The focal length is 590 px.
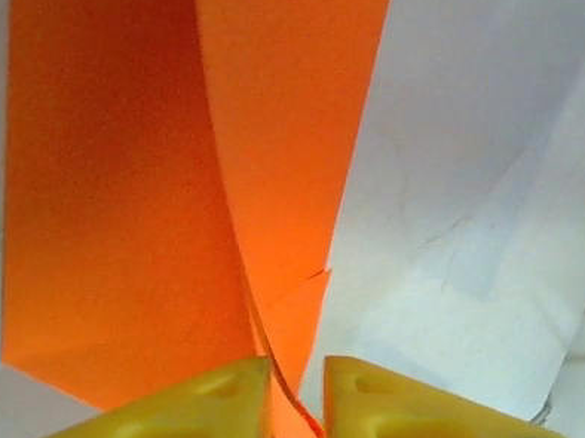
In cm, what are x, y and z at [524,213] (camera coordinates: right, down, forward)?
(13.2, -0.4, 33.4)

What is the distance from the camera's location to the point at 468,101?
0.726 ft

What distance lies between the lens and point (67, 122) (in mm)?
101

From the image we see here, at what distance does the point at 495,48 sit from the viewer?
0.723 feet

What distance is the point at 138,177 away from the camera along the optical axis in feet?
0.385

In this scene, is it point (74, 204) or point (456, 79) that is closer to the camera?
point (74, 204)

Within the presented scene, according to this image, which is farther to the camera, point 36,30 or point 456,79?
point 456,79

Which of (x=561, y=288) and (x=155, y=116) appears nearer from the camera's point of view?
(x=155, y=116)

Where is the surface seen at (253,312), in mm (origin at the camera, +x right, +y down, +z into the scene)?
(-11, 25, 162)

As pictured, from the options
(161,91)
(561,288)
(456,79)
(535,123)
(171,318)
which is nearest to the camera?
(161,91)

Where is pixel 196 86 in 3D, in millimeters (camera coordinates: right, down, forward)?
(-20, -27, 119)

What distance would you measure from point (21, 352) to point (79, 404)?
2.5cm

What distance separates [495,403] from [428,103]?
0.344 meters

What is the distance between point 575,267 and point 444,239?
31.1cm

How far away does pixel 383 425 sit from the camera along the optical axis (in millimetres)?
72

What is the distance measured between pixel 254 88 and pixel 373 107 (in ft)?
0.175

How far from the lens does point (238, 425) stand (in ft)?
0.234

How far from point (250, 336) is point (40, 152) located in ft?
0.284

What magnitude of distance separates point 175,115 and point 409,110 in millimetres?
96

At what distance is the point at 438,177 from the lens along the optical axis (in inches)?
8.99

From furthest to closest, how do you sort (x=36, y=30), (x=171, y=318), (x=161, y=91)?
(x=171, y=318)
(x=161, y=91)
(x=36, y=30)

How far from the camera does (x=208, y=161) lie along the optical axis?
129mm

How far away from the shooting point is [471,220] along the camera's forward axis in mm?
274
